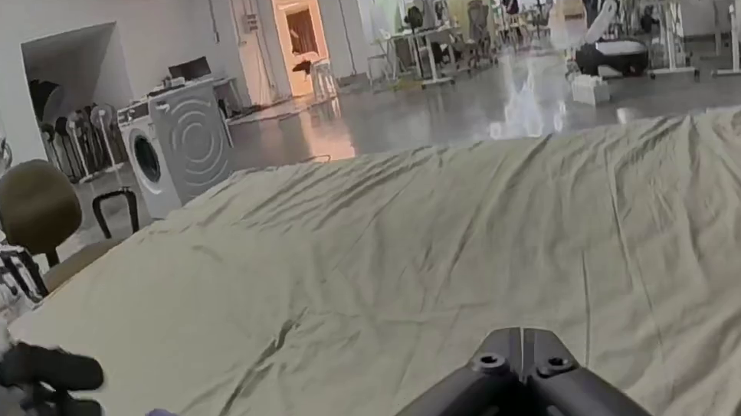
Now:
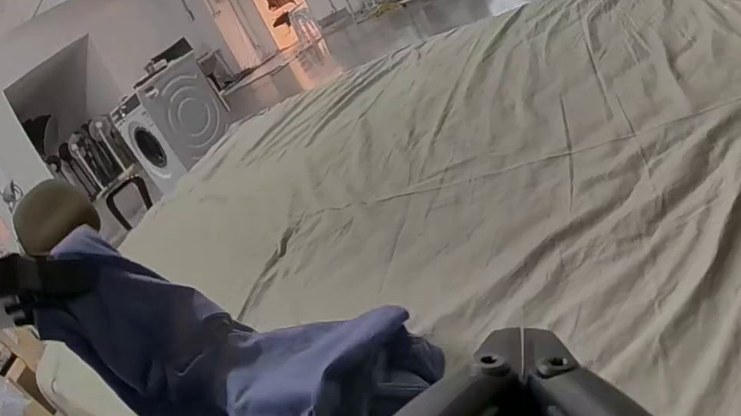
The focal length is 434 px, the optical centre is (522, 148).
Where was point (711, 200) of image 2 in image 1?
[718, 393]
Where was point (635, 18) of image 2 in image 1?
[662, 177]
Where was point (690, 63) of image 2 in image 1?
[712, 242]
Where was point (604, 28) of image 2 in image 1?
[630, 183]
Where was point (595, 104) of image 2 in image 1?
[616, 270]
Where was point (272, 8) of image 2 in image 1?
[295, 53]
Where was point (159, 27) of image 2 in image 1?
[184, 39]
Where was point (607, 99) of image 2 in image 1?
[629, 266]
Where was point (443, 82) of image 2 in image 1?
[464, 202]
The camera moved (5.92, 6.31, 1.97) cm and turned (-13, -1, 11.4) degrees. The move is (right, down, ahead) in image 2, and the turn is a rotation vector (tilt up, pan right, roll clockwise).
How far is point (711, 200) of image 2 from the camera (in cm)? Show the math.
In image 1: (718, 393)
Lens distortion: too large to triangulate
Estimated depth ≈ 35.5 cm
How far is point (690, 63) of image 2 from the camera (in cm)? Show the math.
In image 1: (712, 242)
Lens distortion: too large to triangulate
Estimated depth ≈ 55.7 cm
